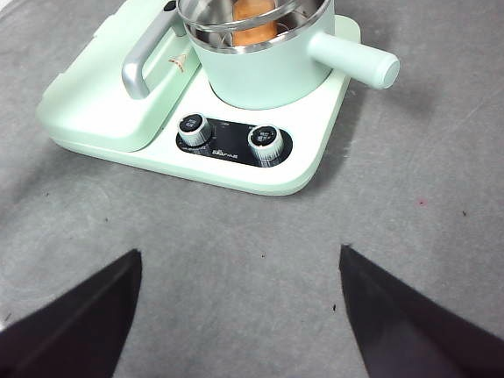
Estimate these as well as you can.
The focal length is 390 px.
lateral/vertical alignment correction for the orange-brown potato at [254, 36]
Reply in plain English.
The horizontal and vertical correction to target the orange-brown potato at [254, 36] is 1.5 centimeters to the right and 5.1 centimeters up.

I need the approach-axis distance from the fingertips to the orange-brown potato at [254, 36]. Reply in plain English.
Depth-wise, along the approach, the orange-brown potato at [254, 36] lies in front of the fingers by 28.5 centimeters.

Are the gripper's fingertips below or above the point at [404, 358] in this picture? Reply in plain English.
The gripper's fingertips appear above the point at [404, 358] in the picture.

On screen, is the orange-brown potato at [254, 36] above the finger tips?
Yes.

